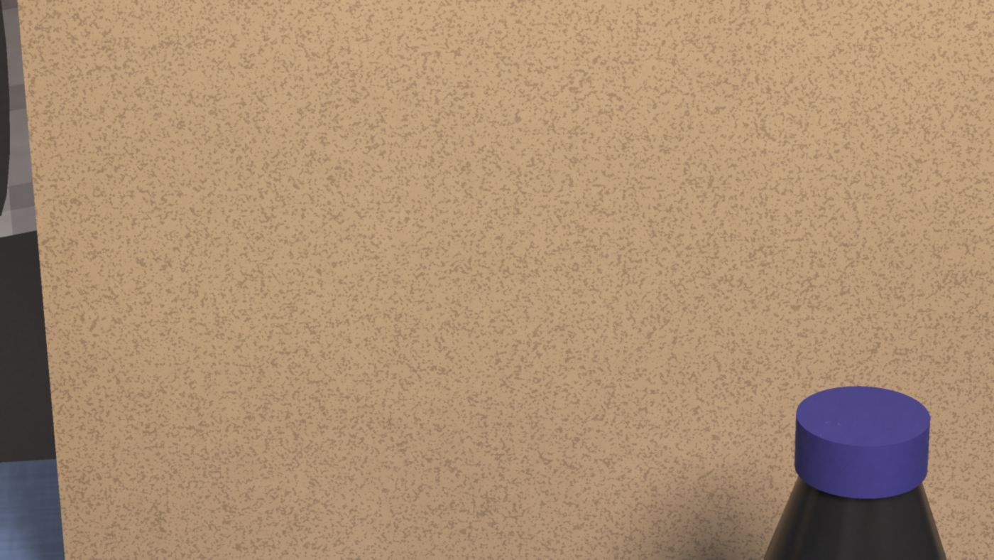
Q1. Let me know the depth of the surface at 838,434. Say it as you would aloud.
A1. sixty-three centimetres

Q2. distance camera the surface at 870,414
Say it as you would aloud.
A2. sixty-four centimetres

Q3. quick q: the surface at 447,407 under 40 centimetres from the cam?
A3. no

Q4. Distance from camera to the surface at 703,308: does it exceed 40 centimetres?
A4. yes

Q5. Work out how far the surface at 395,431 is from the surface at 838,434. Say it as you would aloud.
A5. eighteen centimetres

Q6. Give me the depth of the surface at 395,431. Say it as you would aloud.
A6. seventy-eight centimetres

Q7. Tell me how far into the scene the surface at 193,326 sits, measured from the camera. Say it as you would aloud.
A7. seventy-seven centimetres

